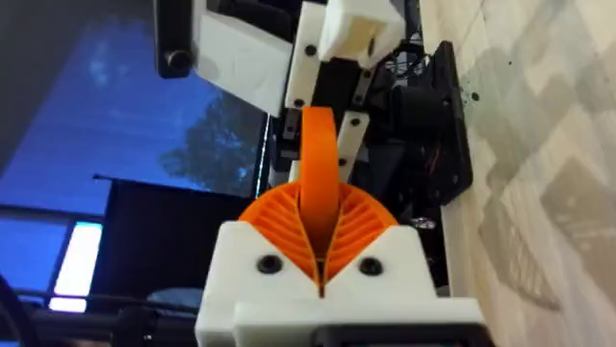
How much greater is the camera distance to the surface at column 210, row 226 than to the surface at column 544, row 226? [mm]
=> 1317 millimeters
If you measured straight from the surface at column 544, row 226 to the surface at column 474, row 286 with a ruler, what would you get? [mm]
=> 102 millimeters
Is the surface at column 47, row 49 farther from the camera than the surface at column 554, row 159, or is it the other way around?
=> The surface at column 47, row 49
Camera distance of the surface at column 474, row 286? [mm]
=> 327 millimeters
How far into the scene is the surface at column 23, row 255, counting from the camera? [mm]
=> 2056 millimeters
From this vantage point, how far off is the surface at column 522, row 47? [mm]
=> 303 millimeters
Distance of the surface at column 210, row 226 relative to the surface at column 23, row 255? [mm]
=> 1351 millimeters
What distance separates the surface at column 522, row 47 from the surface at column 47, row 49? [mm]
=> 3145 millimeters
